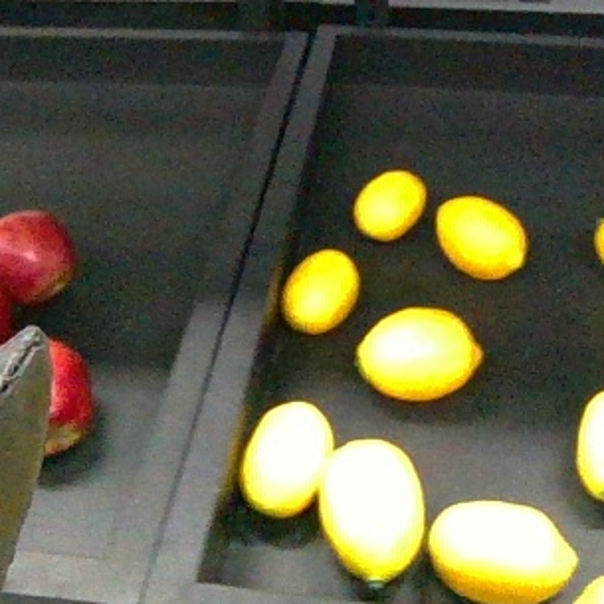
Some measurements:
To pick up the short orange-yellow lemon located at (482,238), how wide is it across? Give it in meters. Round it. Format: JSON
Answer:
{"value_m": 0.08}
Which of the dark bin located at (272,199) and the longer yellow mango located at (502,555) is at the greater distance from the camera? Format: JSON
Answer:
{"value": "dark bin"}
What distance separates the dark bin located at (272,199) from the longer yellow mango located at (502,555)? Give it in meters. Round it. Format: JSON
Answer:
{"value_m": 0.34}
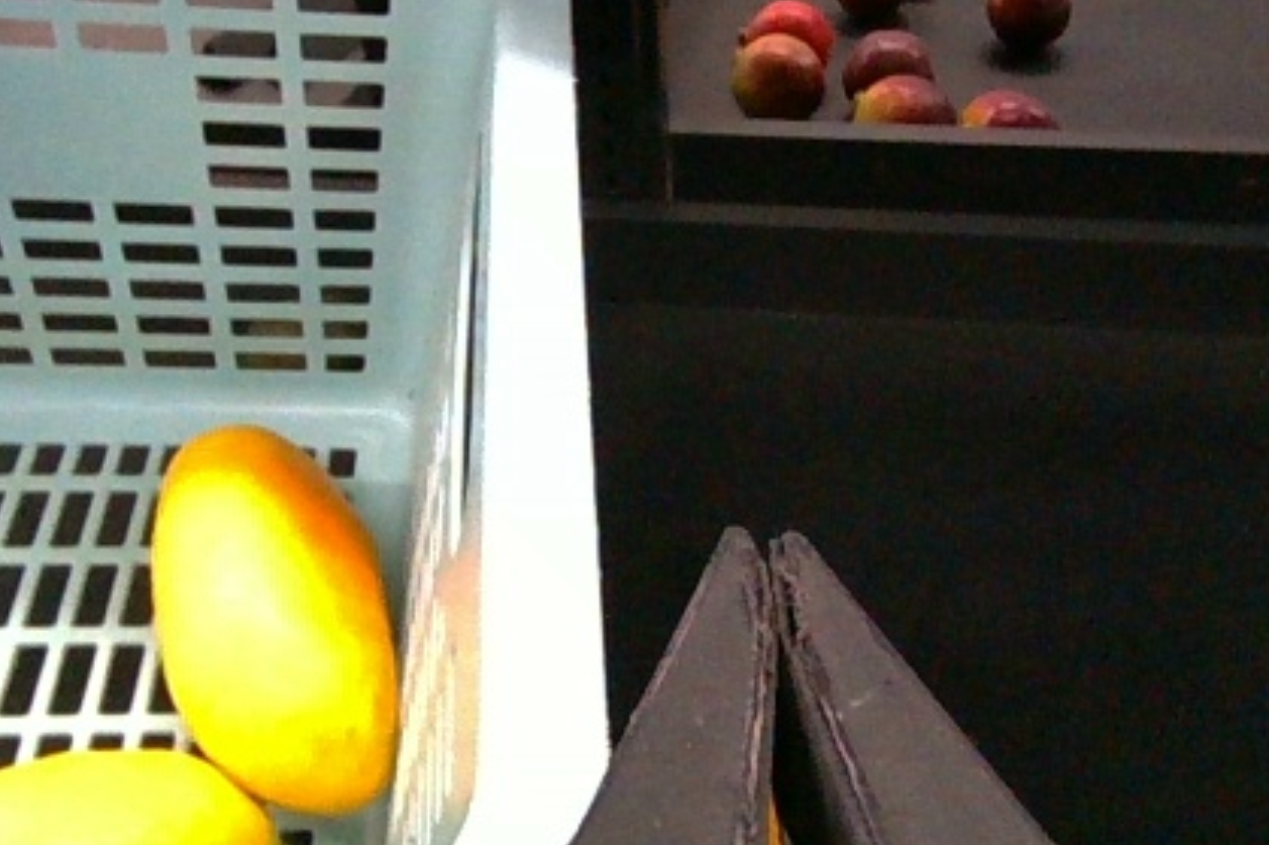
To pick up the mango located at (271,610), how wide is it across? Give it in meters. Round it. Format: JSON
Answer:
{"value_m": 0.06}
